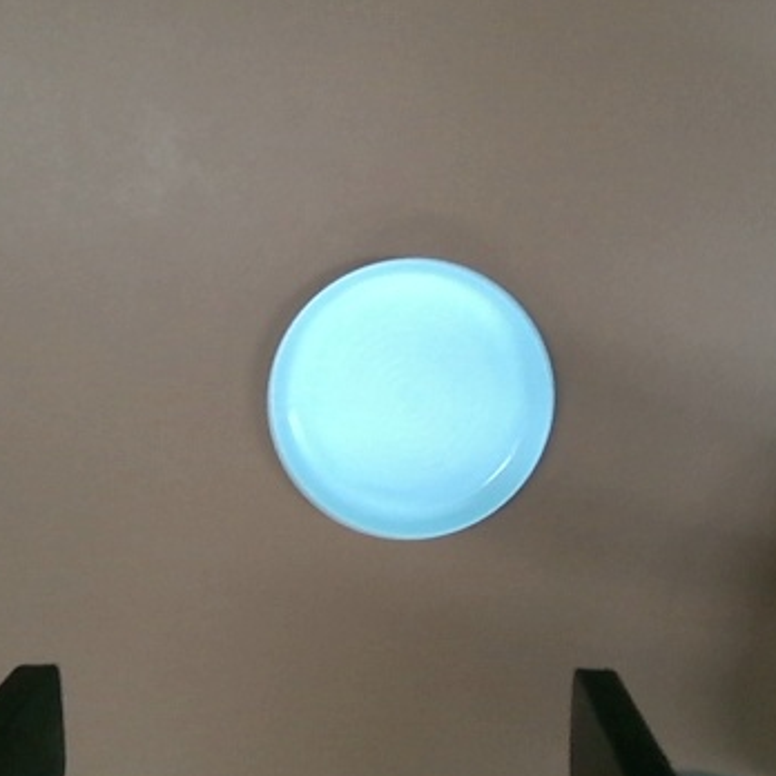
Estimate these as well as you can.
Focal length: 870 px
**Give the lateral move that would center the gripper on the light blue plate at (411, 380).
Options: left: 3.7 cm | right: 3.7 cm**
right: 3.7 cm

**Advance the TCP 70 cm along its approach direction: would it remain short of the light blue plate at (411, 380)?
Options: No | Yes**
No

